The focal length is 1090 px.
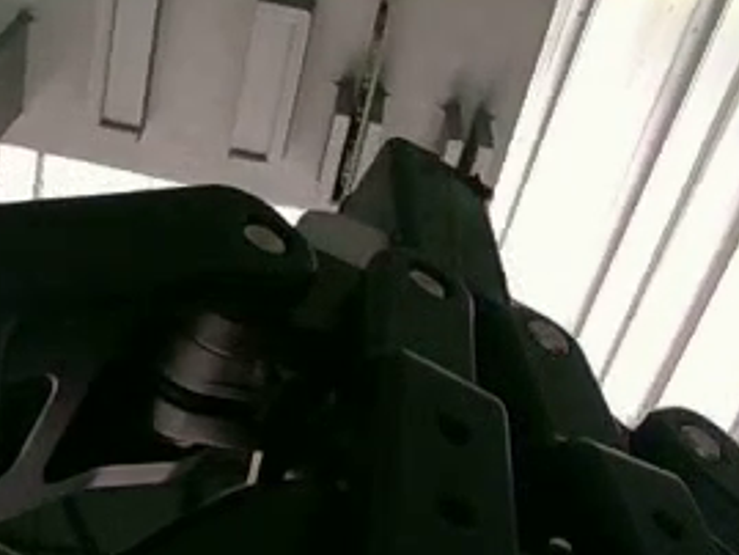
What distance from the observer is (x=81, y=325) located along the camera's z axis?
0.320ft

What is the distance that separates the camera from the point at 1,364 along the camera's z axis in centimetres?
8.4

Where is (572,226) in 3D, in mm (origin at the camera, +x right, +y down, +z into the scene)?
(72, -18, 388)

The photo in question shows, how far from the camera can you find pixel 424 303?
0.395 ft

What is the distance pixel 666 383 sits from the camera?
424 millimetres

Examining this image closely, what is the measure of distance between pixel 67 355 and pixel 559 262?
12.28 inches

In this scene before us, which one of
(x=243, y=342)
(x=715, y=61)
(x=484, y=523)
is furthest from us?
(x=715, y=61)

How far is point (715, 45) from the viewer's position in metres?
0.350

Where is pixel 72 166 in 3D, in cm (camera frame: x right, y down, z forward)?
(-10.4, -3.9, 38.0)

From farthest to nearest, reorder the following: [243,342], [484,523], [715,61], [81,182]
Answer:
[81,182] > [715,61] > [243,342] > [484,523]

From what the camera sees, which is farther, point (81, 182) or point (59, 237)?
point (81, 182)

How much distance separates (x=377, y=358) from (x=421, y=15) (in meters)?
0.252

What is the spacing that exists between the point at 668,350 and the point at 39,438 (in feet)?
1.130

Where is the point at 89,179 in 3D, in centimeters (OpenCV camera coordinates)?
(-9.9, -3.5, 38.3)

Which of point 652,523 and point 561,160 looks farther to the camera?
point 561,160

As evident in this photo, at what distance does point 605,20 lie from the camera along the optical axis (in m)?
0.346

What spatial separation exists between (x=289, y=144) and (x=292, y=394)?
0.251m

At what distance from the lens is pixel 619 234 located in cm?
38.8

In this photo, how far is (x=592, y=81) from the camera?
35.8 centimetres

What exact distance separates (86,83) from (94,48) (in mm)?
20

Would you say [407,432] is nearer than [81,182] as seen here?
Yes

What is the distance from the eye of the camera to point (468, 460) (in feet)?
0.305

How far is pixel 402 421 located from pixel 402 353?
0.011 m
